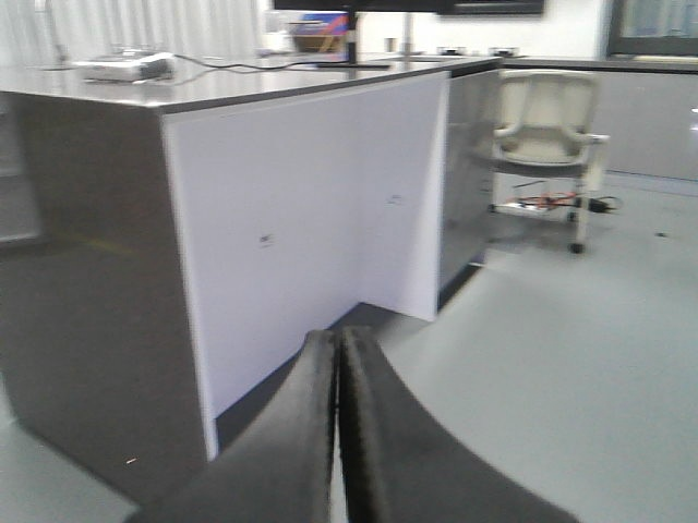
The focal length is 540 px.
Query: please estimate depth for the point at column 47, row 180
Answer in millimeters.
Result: 1006
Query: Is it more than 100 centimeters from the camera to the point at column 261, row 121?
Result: Yes.
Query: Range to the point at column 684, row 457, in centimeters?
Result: 136
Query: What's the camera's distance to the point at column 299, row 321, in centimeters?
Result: 179
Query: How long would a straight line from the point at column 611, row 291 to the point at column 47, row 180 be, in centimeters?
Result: 210
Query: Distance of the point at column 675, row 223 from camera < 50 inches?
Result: No.
